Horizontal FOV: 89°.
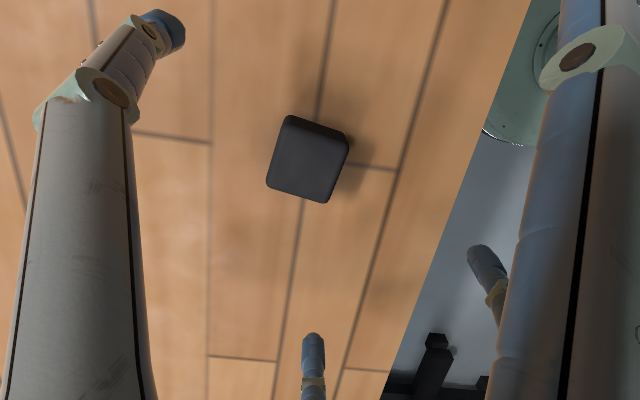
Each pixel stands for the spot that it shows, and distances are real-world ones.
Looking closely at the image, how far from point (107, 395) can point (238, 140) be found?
209 mm

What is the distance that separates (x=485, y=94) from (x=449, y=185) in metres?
0.069

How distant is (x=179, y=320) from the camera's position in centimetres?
30.5

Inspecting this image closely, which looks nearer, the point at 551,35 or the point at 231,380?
the point at 231,380

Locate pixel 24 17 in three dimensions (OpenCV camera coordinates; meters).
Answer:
(-0.178, -0.110, 0.196)

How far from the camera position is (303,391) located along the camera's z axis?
6.84 inches

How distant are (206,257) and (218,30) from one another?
0.174 m

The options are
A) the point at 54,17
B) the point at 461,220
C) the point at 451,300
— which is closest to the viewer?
the point at 54,17

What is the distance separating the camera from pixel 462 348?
146.2cm

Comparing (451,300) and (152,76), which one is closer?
(152,76)

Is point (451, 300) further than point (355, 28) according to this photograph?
Yes

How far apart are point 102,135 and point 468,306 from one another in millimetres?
1521

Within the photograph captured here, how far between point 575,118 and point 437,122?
0.188m

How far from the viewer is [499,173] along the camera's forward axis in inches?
43.01

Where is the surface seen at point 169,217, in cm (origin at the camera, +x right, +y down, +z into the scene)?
(-11.9, 1.4, 25.7)

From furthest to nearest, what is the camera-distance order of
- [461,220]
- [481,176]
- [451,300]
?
[451,300] > [461,220] > [481,176]

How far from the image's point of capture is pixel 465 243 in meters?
1.213

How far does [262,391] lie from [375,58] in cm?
34.7

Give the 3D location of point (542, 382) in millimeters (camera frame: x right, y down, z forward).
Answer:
(24, 20, 35)

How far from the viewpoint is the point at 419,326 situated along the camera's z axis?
1.396 meters

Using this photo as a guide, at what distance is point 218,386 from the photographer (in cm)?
34.8

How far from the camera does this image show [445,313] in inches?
53.79

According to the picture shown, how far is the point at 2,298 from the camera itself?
289 millimetres
